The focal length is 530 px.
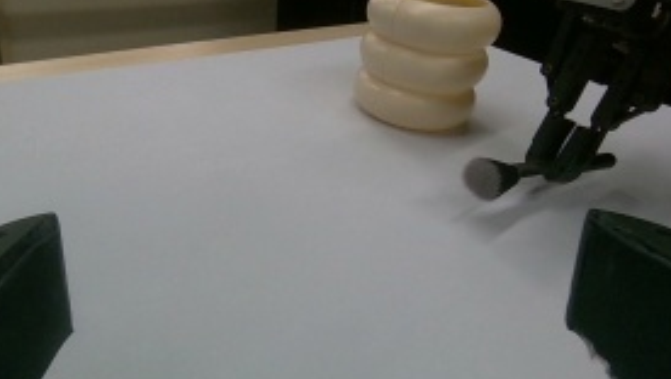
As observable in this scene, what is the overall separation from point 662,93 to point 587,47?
0.049 meters

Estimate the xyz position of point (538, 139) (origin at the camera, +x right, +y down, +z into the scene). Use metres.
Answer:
(0.131, -0.032, 0.366)

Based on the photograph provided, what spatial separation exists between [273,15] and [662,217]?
1.735 metres

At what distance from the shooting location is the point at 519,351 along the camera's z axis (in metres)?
0.248

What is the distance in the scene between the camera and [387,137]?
421 millimetres

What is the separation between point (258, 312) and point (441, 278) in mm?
101

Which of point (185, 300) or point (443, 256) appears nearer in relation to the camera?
point (185, 300)

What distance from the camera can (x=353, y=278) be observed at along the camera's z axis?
26.9 cm

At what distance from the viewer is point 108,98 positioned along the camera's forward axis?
39.9 centimetres

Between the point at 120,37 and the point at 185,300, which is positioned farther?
the point at 120,37

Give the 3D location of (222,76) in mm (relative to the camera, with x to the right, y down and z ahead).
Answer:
(-105, -104, 478)

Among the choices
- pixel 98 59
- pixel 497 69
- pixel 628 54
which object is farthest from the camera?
pixel 497 69

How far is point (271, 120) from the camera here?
0.413m

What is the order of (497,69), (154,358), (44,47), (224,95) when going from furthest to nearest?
(44,47) → (497,69) → (224,95) → (154,358)

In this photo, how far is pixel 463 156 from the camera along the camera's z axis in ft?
1.358

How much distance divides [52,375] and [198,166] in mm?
172

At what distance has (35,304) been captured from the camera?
2.78 inches

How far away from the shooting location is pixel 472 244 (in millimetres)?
314

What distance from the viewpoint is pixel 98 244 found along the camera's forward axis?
254mm

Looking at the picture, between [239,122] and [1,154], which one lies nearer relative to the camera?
[1,154]

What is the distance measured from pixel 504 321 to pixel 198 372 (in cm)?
14.7

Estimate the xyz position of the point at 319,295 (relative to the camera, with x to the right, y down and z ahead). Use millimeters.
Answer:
(-8, 51, 254)

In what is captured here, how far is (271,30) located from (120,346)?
1.870 m
